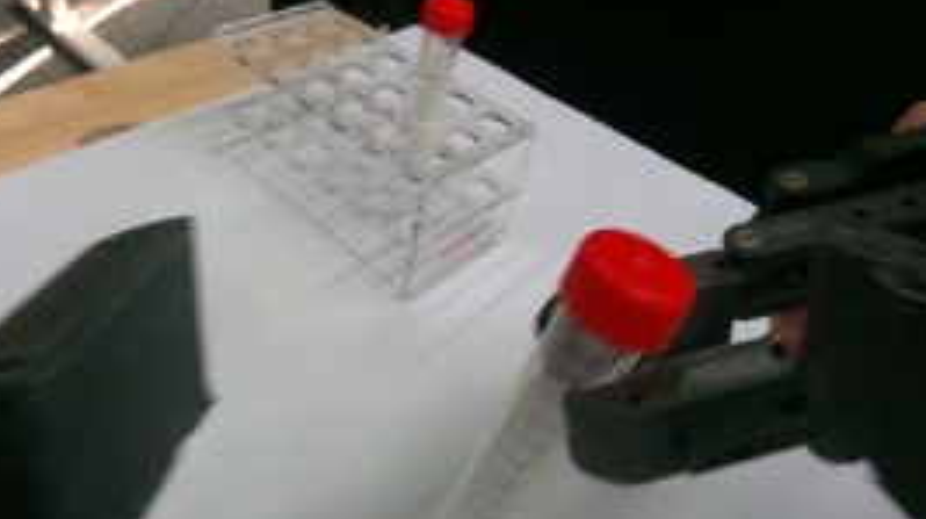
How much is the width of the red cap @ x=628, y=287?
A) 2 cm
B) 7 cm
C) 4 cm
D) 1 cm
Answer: A
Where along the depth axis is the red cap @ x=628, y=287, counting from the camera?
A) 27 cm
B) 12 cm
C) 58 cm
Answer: B
